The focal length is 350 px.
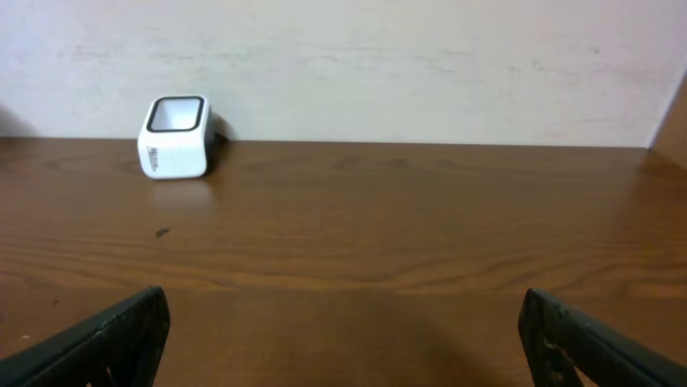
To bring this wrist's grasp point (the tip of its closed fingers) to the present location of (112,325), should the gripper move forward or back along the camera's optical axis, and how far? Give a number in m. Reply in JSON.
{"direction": "back", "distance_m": 0.020}

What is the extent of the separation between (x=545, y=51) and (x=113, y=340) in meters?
0.64

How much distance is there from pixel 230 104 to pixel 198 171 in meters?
0.15

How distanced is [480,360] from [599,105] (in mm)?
532

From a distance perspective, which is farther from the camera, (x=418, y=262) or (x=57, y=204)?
(x=57, y=204)

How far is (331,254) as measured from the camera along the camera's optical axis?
0.37 m

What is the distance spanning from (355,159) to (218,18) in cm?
29.6

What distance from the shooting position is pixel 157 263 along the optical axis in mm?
349

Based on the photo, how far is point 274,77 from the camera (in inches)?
22.16

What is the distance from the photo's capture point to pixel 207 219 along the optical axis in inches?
16.30

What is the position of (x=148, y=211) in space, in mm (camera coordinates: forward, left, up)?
(427, 236, -24)

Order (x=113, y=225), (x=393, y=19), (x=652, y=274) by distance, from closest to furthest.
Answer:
(x=652, y=274) → (x=113, y=225) → (x=393, y=19)

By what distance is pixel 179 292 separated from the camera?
31.6 cm

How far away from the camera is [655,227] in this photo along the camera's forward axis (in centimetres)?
41.5

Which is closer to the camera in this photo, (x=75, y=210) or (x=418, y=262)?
(x=418, y=262)

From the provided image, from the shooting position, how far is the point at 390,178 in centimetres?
50.7

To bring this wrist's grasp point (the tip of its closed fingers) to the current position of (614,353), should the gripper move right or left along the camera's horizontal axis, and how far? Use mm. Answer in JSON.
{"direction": "right", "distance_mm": 52}

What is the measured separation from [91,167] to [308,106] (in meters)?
0.35

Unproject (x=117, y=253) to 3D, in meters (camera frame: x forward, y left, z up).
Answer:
(0.361, 0.232, -0.064)

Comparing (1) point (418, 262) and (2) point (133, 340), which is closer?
(2) point (133, 340)

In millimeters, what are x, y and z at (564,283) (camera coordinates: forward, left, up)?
(334, -216, -88)

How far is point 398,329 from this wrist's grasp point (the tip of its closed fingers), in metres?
0.21

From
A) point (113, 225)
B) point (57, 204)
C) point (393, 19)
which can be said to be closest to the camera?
point (113, 225)

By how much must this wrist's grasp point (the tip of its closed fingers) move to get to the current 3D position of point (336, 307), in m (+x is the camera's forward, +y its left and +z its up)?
(0.211, 0.003, -0.067)

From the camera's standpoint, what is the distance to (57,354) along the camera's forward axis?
0.211ft

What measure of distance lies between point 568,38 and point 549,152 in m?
0.18

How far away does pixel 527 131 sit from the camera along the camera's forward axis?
0.60 m
